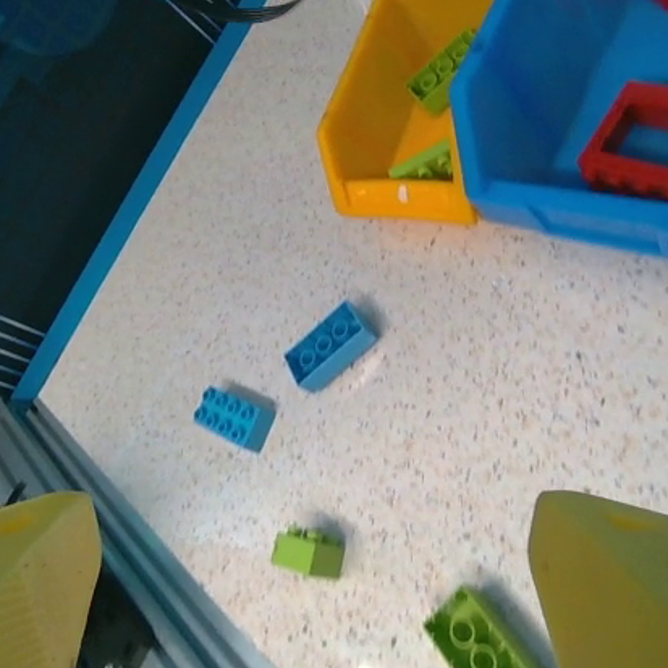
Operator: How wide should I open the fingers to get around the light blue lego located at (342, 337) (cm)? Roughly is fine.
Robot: 3 cm
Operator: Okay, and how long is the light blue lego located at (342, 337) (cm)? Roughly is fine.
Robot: 7 cm
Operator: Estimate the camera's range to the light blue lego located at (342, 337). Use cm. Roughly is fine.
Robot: 44 cm
